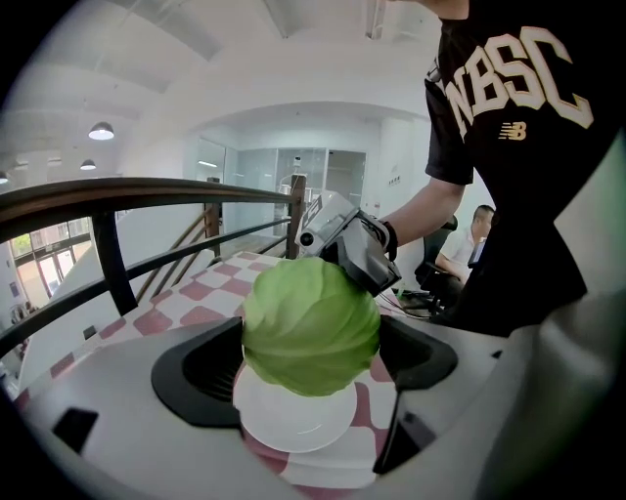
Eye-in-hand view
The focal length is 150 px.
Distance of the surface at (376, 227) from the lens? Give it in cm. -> ~17.1 centimeters.
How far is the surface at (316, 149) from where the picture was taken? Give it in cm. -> ~309.9 centimeters.
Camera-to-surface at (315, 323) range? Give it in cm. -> ~6.3 centimeters.
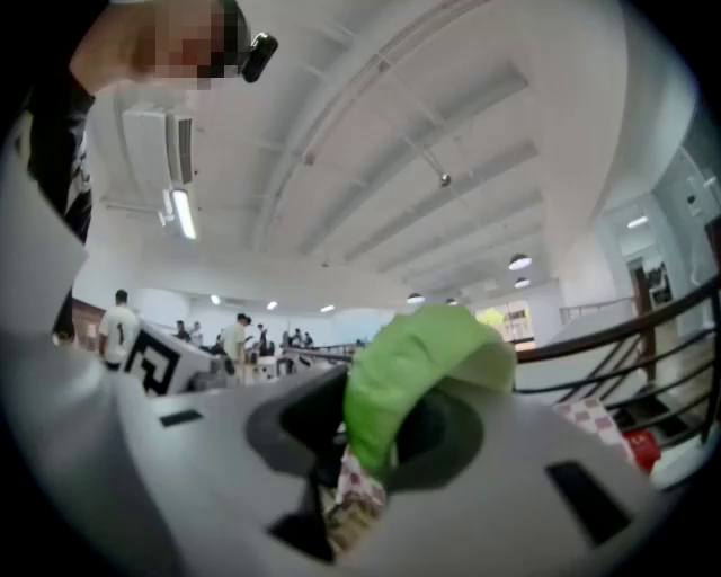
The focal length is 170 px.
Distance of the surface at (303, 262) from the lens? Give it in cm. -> ~442.0 centimeters.
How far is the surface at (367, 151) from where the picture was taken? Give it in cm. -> ~210.7 centimeters.
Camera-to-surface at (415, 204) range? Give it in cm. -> ~336.6 centimeters.
